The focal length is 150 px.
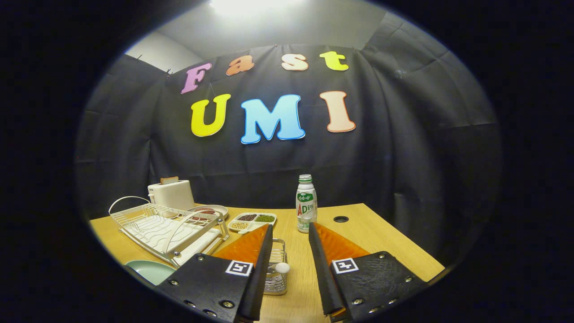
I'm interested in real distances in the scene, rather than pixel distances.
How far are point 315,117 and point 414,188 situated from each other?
2.253ft

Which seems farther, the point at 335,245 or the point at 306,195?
the point at 306,195

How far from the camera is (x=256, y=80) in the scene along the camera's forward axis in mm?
770

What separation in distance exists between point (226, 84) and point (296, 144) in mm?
697

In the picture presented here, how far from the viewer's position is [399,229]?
56.9cm

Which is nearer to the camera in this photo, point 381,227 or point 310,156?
point 381,227

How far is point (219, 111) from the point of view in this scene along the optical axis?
30.73 inches

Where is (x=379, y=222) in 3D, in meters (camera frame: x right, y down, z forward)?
(0.292, 0.209, 0.390)

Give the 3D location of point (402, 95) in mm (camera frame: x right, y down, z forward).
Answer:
(625, -465, 544)

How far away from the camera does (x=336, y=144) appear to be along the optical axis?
2.433ft

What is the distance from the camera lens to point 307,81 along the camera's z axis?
0.753 m

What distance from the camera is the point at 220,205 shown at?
0.778 meters

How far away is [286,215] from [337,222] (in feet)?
0.706

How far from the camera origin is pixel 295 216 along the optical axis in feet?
1.819

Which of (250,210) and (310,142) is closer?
(250,210)

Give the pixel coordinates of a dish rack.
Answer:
(166, 226)

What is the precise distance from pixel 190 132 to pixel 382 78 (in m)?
1.329

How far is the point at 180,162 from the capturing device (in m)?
0.783
